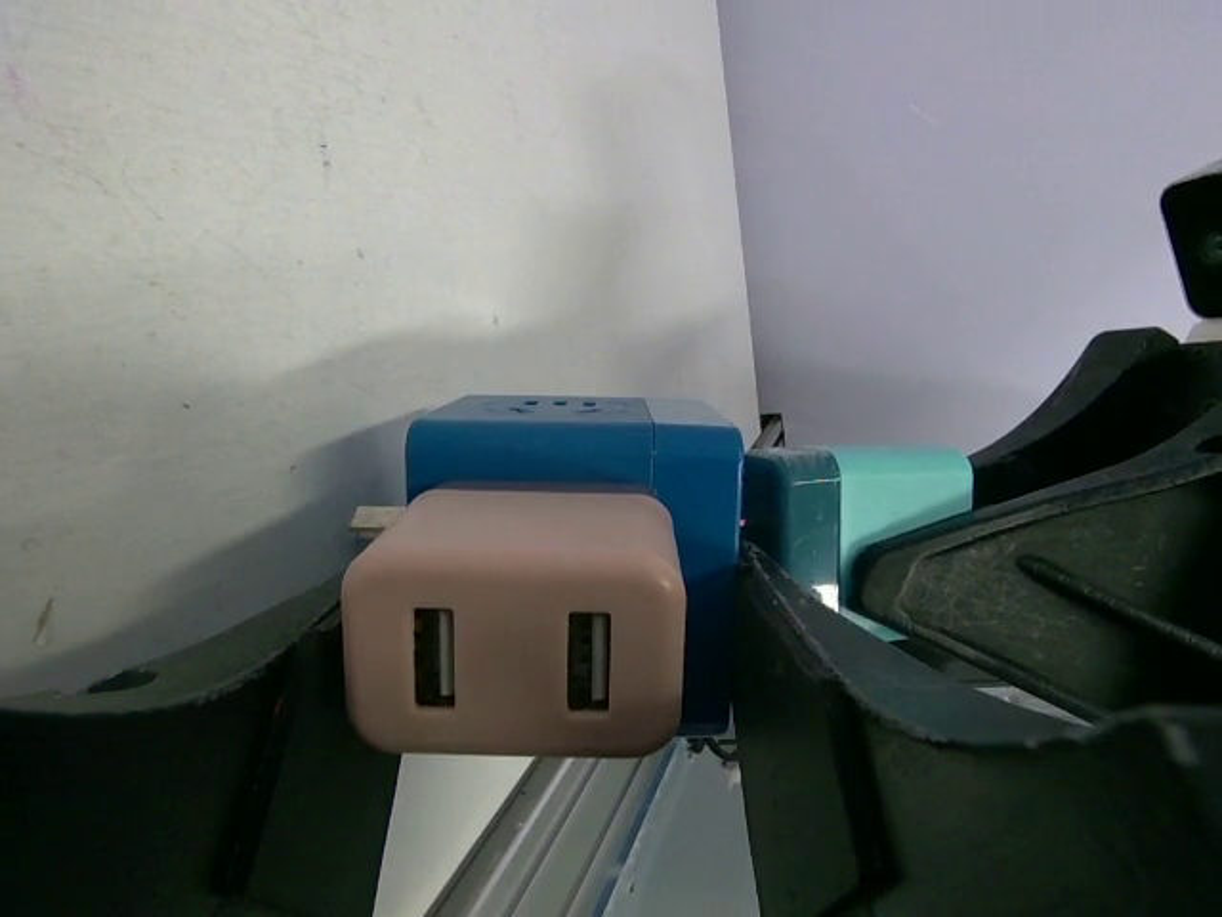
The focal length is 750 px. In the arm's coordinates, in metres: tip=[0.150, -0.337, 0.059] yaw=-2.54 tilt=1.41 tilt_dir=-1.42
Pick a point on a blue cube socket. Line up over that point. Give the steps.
Blue cube socket: at (676, 449)
Where the gripper would land: (363, 556)
Offset right in the picture: about -0.026 m (measured parallel to the ground, though from here the point appears right of the landing spot)
Offset up in the picture: about 0.014 m
Picture right, in the arm's axes = (cos(yaw), sin(yaw)) = (cos(-2.54), sin(-2.54)) = (-0.824, -0.566)
Picture up, in the arm's axes = (-sin(yaw), cos(yaw)) = (0.566, -0.824)
Move = offset right * picture right + offset up * picture up = -0.026 * (-0.824, -0.566) + 0.014 * (0.566, -0.824) = (0.029, 0.003) m
Target = tip + move = (0.150, -0.337) + (0.029, 0.003) = (0.179, -0.334) m
Length of the move = sqrt(0.029^2 + 0.003^2) = 0.029 m
Lined up already (within 0.02 m)? 0.029 >= 0.02, so no
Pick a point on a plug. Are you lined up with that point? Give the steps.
Plug: at (516, 619)
Where the gripper would land: (363, 556)
Offset right in the picture: about -0.056 m (measured parallel to the ground, though from here the point appears right of the landing spot)
Offset up in the picture: about -0.013 m
Picture right, in the arm's axes = (cos(yaw), sin(yaw)) = (cos(-2.54), sin(-2.54)) = (-0.824, -0.566)
Picture up, in the arm's axes = (-sin(yaw), cos(yaw)) = (0.566, -0.824)
Move = offset right * picture right + offset up * picture up = -0.056 * (-0.824, -0.566) + (-0.013) * (0.566, -0.824) = (0.039, 0.042) m
Target = tip + move = (0.150, -0.337) + (0.039, 0.042) = (0.189, -0.295) m
Length of the move = sqrt(0.039^2 + 0.042^2) = 0.057 m
Lined up (within 0.02 m)? 0.057 >= 0.02, so no
